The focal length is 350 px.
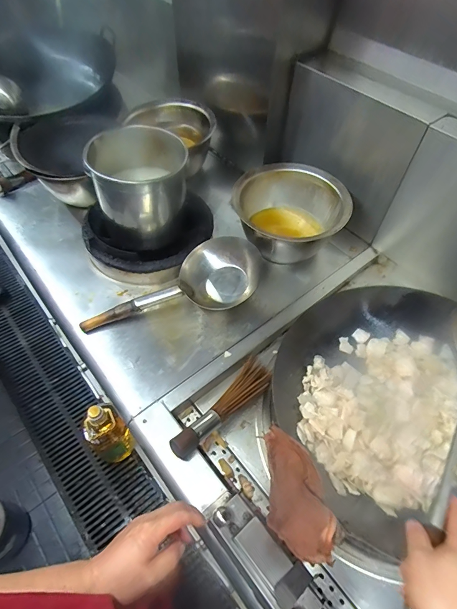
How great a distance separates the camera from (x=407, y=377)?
75.1 cm

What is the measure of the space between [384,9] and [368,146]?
0.309 m

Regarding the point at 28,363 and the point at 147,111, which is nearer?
the point at 147,111

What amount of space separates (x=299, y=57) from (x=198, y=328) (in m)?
0.779

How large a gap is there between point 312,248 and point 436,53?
0.500 m

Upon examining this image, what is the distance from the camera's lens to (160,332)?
2.667ft

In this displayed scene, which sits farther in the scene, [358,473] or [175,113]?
[175,113]

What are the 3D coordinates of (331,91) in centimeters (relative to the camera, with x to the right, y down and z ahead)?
(28.2, -58.3, 96.4)

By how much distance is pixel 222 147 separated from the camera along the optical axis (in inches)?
50.62

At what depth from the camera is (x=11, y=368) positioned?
64.17 inches

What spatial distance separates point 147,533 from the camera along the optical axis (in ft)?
1.413

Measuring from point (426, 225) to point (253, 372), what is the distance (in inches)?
28.14

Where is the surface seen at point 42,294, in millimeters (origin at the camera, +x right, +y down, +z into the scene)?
(-491, -25, 929)

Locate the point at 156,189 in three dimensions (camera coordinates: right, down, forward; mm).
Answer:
(-161, -258, 788)

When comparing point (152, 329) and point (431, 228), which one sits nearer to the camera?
point (152, 329)

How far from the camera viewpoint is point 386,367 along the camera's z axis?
767 mm

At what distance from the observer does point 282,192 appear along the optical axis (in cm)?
100.3

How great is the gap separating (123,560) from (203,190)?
3.619ft

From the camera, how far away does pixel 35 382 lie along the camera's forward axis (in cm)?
161.1

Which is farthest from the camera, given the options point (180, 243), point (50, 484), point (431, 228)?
point (50, 484)

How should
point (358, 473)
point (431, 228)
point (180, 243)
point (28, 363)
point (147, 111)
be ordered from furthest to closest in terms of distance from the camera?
point (28, 363), point (147, 111), point (431, 228), point (180, 243), point (358, 473)

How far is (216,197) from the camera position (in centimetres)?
125.9

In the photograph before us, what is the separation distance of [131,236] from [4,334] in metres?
1.213
